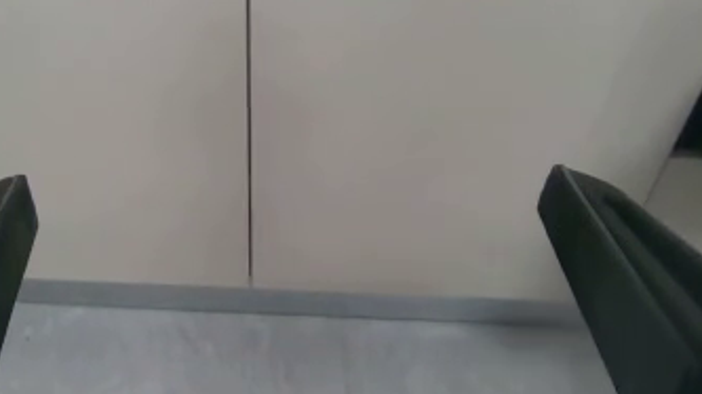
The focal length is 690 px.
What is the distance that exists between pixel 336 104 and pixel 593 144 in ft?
0.861

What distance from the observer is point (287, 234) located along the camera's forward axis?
791 millimetres

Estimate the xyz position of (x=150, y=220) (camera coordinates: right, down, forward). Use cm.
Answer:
(-22.9, 2.6, 75.6)

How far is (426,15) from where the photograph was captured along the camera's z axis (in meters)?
0.618

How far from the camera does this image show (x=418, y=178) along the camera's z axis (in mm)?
744

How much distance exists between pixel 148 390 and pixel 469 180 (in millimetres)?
472

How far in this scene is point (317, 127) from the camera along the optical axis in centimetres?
68.9

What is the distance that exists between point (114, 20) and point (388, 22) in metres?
0.242

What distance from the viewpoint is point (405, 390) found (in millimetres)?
886

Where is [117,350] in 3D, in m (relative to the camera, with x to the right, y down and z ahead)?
(-0.315, 0.207, 0.876)

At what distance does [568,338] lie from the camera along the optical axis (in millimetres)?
971

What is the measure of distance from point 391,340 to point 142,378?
1.104 ft

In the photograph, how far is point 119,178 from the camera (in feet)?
2.326

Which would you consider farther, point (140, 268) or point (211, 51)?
point (140, 268)

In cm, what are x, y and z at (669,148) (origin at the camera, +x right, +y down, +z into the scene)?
(31.1, -4.7, 73.9)

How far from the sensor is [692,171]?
0.760 meters

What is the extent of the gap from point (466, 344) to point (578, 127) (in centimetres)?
36.0

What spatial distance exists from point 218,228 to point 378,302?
0.901ft

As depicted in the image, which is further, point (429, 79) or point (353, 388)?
point (353, 388)

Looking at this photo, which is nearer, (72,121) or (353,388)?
(72,121)

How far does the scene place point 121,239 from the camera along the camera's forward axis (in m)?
0.770
